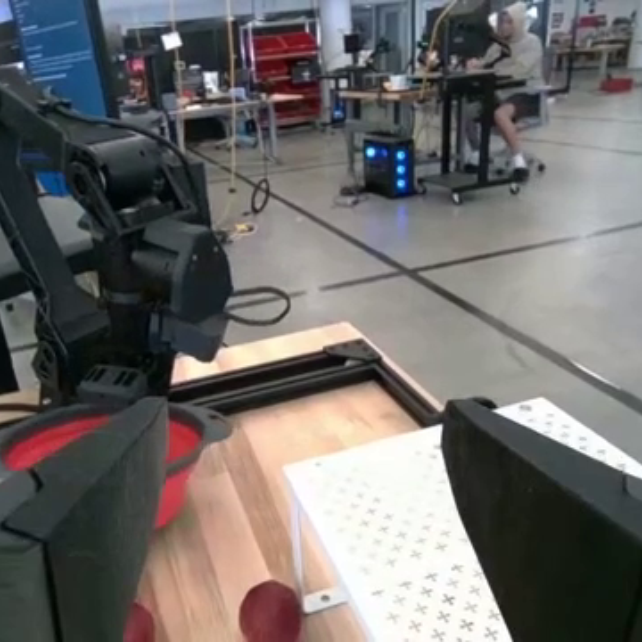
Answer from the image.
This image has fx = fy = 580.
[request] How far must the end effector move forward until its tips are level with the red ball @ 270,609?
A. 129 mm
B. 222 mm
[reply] B
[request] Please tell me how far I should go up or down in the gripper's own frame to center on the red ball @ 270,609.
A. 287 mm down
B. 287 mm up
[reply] A
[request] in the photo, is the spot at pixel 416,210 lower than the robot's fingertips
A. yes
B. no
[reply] B
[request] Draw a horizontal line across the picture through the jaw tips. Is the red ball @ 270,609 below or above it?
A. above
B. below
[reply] B
